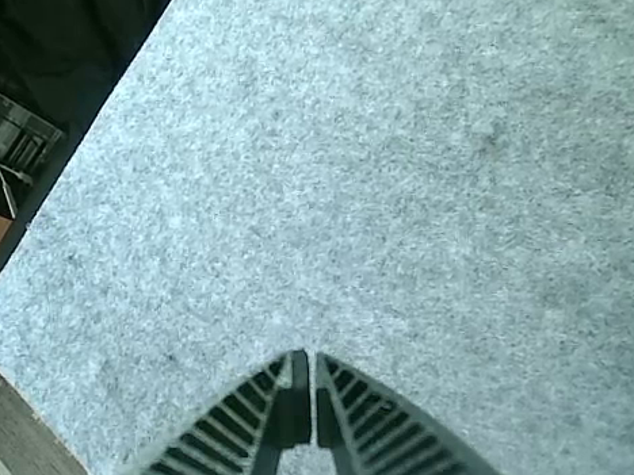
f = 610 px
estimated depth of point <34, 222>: 41 centimeters
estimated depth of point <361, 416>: 11 centimeters
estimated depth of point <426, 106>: 30 centimeters
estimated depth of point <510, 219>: 27 centimeters
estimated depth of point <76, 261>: 38 centimeters
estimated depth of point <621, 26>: 27 centimeters
